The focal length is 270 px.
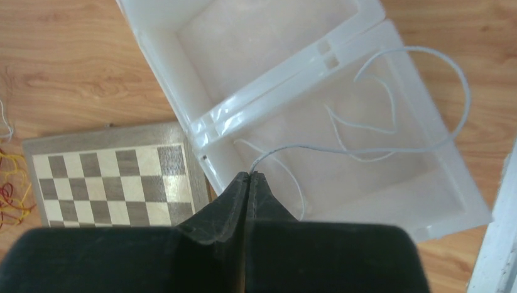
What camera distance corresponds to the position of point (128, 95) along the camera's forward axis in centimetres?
31.2

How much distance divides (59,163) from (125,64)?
159 millimetres

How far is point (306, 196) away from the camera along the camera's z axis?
25.1cm

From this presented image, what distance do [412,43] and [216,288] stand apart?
0.720 feet

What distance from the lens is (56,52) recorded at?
341mm

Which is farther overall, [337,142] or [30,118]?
[30,118]

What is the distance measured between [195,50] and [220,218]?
0.222m

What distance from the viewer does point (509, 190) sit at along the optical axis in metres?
0.206

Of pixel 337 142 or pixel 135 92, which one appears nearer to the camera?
pixel 337 142

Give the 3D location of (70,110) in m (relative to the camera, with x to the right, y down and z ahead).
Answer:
(-0.248, -0.047, 0.353)

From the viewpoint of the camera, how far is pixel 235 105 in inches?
7.02

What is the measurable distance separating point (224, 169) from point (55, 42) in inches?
11.55

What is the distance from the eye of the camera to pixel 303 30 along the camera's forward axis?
226 mm

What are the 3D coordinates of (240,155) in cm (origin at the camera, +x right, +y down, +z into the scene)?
(-1.8, 0.9, 26.4)

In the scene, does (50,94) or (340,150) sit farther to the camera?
(50,94)

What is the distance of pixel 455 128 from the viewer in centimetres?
20.2

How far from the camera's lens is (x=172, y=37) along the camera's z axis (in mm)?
260

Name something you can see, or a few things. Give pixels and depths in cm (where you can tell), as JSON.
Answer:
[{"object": "white cable", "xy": [371, 150]}, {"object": "tray", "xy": [277, 92], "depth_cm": 16.9}]
